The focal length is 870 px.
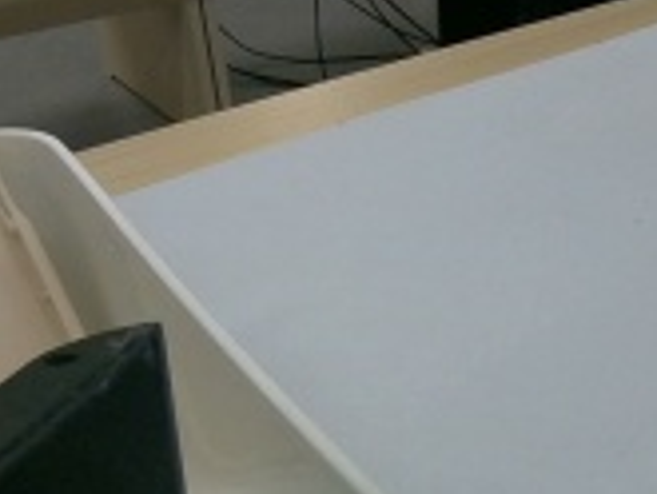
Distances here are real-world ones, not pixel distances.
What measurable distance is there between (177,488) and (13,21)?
1645mm

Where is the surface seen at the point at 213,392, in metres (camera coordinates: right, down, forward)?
(-0.024, 0.032, 0.197)

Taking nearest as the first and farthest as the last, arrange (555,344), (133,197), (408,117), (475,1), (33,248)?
1. (33,248)
2. (555,344)
3. (133,197)
4. (408,117)
5. (475,1)

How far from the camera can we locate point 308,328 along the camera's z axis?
1.075 ft

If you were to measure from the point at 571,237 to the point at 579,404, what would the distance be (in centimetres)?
10.7

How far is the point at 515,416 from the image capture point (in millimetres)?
278

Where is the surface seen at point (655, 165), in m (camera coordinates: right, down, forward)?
(0.164, -0.042, 0.417)

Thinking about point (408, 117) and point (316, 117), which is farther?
point (316, 117)

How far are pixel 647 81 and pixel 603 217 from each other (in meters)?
0.169

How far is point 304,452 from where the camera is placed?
154 mm

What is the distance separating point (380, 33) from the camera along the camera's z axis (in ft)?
7.036

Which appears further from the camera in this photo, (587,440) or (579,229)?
(579,229)

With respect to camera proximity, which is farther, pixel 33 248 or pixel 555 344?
pixel 555 344

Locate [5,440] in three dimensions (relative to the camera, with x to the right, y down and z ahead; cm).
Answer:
(-2.5, 1.6, 7.5)

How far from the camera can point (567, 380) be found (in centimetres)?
29.0

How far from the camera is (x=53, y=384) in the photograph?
0.283 ft

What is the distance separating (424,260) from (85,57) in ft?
7.230

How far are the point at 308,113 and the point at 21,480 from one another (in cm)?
47.3

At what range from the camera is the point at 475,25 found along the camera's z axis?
160.1 cm

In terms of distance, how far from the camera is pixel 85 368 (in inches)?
3.49

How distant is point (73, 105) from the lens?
2.167 metres

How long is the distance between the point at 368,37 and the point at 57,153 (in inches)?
77.32

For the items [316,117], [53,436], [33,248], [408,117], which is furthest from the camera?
[316,117]
